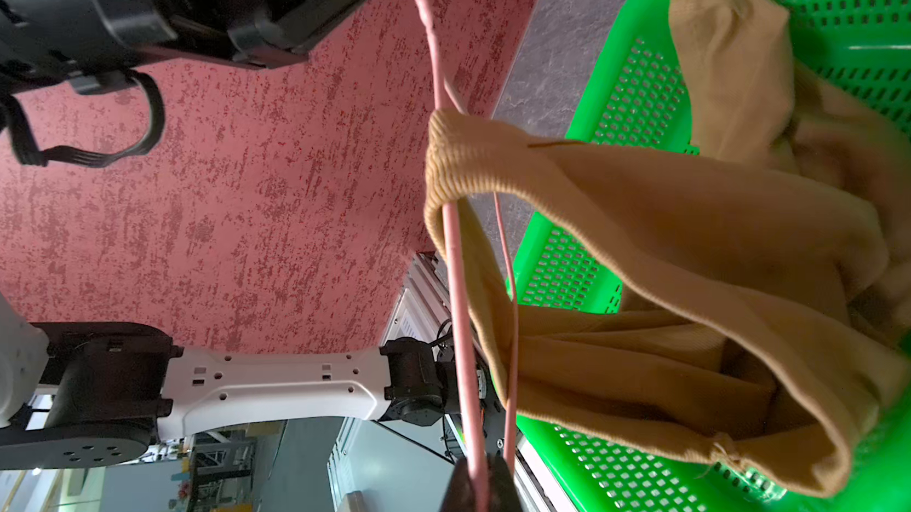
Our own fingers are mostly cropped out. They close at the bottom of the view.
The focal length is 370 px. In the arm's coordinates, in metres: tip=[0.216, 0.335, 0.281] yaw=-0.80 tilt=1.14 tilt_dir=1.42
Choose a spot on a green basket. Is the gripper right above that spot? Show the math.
Green basket: at (900, 18)
Spot straight below the gripper: (730, 450)
Offset right in the image ≈ 0.109 m
Offset up in the image ≈ 0.227 m
Image right, in the arm's axes = (cos(yaw), sin(yaw)) = (cos(-0.80), sin(-0.80)) = (0.697, -0.717)
Image up, in the arm's axes = (-sin(yaw), cos(yaw)) = (0.717, 0.697)
Move = offset right × image right + offset up × image up = 0.109 × (0.697, -0.717) + 0.227 × (0.717, 0.697) = (0.239, 0.080) m
New position = tip + move = (0.216, 0.335) + (0.239, 0.080) = (0.455, 0.415) m
Distance to move = √(0.239² + 0.080²) = 0.252 m
Lined up (within 0.02 m)? 0.252 ≥ 0.02, so no
